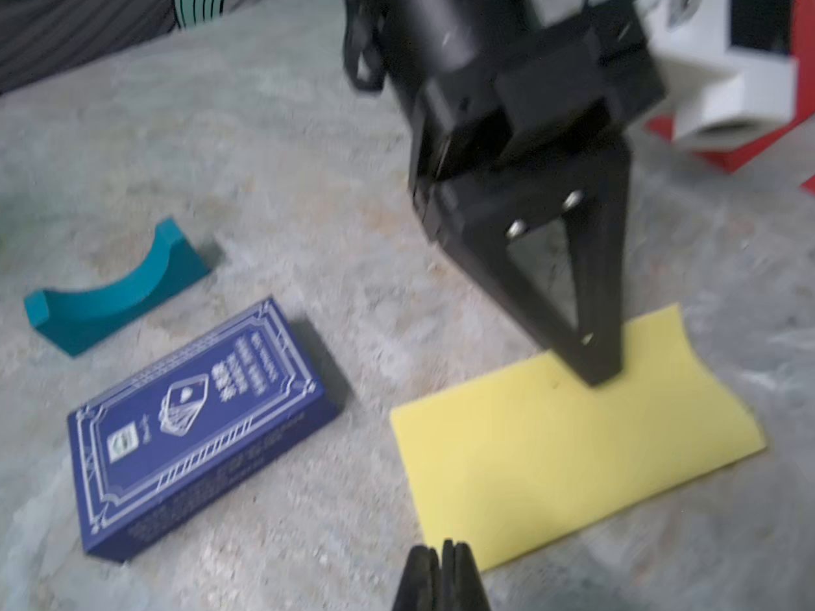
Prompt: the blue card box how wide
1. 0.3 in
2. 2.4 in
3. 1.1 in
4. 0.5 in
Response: 2

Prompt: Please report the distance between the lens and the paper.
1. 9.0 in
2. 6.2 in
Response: 2

